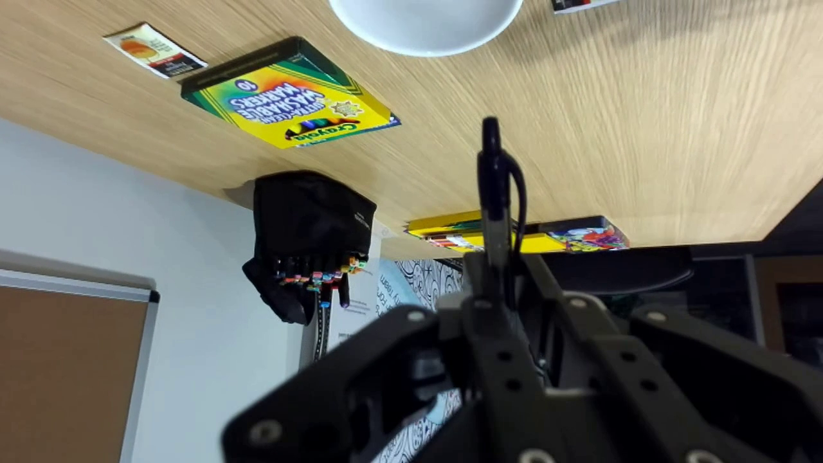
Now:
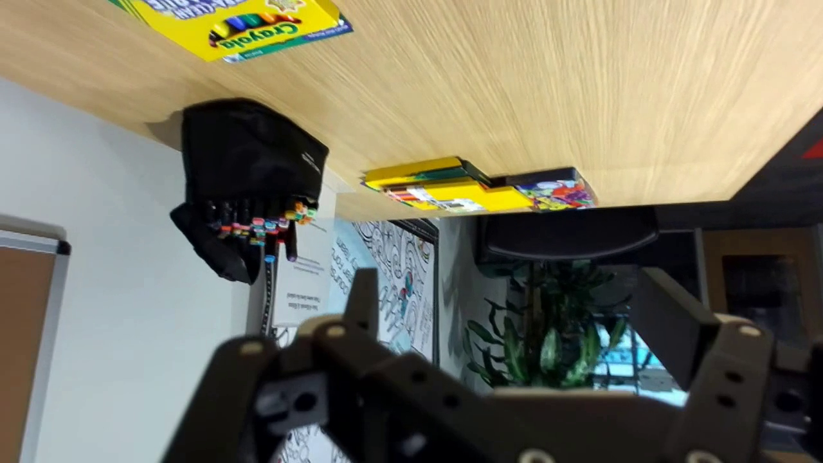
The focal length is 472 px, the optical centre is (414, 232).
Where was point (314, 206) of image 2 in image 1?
[364, 258]
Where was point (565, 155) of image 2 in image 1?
[593, 206]
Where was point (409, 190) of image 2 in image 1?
[448, 238]
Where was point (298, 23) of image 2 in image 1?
[357, 123]
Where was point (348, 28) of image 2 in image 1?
[397, 122]
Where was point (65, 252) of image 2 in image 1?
[155, 300]
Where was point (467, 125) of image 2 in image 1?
hidden
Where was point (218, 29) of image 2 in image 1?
[294, 128]
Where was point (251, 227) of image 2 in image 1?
[310, 279]
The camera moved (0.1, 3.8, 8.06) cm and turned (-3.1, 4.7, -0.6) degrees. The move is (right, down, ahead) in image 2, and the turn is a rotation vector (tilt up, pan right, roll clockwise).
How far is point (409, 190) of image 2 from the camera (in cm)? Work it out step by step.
Match in image 1: (448, 238)
Lens distortion: small
Corrected for the turn = (448, 238) rotated by (3.1, -4.7, 0.6) degrees = (409, 213)
Disparity in y = 213 - 190 = 23 px
Pixels from centre = 213 - 232 = -19 px
Depth = (focal length · move down - pixels from centre · move ahead) / disparity = (472 · 3.8 - (-19) · 8.06) / 23 = (1793.6 - (-153.14)) / 23 = 1946.74 / 23 = 84.6 cm
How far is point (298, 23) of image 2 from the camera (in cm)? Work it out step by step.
Match in image 1: (357, 123)
Lens distortion: small
Corrected for the turn = (357, 123) rotated by (3.1, -4.7, 0.6) degrees = (317, 93)
Disparity in y = 93 - 23 = 70 px
Pixels from centre = 93 - 232 = -139 px
Depth = (focal length · move down - pixels from centre · move ahead) / disparity = (472 · 3.8 - (-139) · 8.06) / 70 = (1793.6 - (-1120.34)) / 70 = 2913.94 / 70 = 41.6 cm
